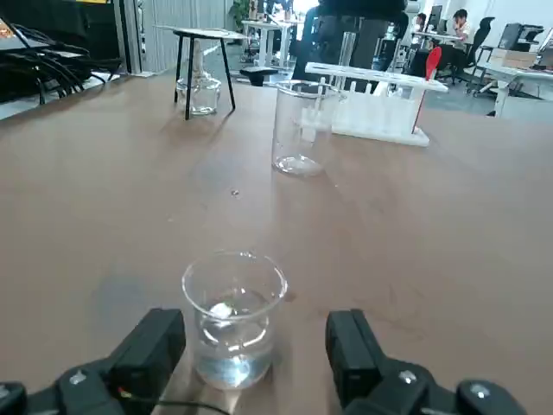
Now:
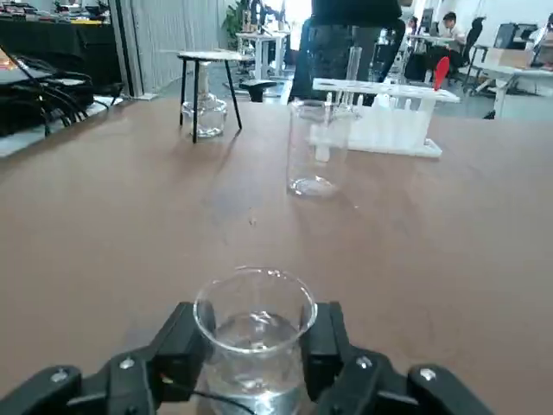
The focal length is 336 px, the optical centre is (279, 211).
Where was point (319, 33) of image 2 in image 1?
[324, 24]
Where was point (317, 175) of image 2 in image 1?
[302, 154]
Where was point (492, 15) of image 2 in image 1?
[500, 15]
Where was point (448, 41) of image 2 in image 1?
[454, 40]
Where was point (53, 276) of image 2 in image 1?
[35, 231]
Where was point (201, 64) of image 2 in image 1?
[196, 41]
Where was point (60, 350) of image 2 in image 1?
[36, 295]
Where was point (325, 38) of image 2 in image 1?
[330, 29]
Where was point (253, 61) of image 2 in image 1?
[258, 50]
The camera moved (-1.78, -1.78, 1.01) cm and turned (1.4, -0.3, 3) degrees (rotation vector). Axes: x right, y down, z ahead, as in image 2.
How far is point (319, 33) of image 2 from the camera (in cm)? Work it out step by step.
Same point in image 1: (324, 24)
Lens distortion: small
With the camera's turn undone = (324, 24) rotated by (-1.4, 0.3, -3) degrees = (316, 32)
Shift in x = 316 - 319 = -3 px, too small to triangulate
Depth by eye ≈ 145.3 cm
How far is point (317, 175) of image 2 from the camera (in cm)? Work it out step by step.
Same point in image 1: (302, 154)
Lens distortion: small
With the camera's turn undone = (302, 154) rotated by (-1.4, 0.3, -3) degrees = (301, 161)
Shift in x = 301 - 317 = -16 px
Pixels from centre = 301 - 279 = 22 px
Depth = (focal length × move right - pixels from centre × move ahead) / shift = (336 × (-1.78) - 22 × 1.01) / (-16) = (-598.08 - 22.22) / (-16) = -620.3 / (-16) = 38.8 cm
